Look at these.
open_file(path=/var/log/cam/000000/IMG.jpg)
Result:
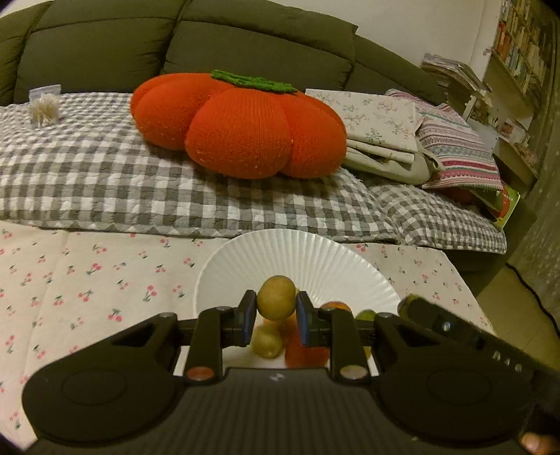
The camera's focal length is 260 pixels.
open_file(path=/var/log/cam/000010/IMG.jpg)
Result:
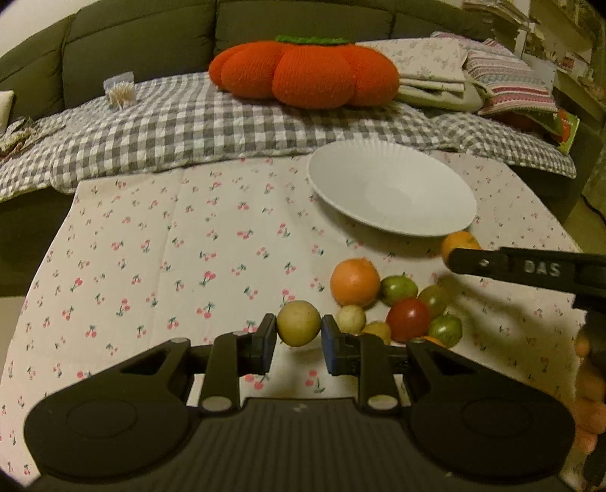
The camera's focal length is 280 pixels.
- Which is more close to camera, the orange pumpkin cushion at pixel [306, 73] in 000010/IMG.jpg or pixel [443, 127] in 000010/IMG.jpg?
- the orange pumpkin cushion at pixel [306, 73] in 000010/IMG.jpg
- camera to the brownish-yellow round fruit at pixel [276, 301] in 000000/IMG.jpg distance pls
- about 14.0 cm
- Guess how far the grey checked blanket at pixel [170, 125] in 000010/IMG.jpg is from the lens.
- about 37.1 cm
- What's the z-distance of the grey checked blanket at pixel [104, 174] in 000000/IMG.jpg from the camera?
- about 26.1 cm
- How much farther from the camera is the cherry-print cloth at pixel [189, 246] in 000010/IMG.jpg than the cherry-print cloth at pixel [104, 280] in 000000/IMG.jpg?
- 6.0 cm
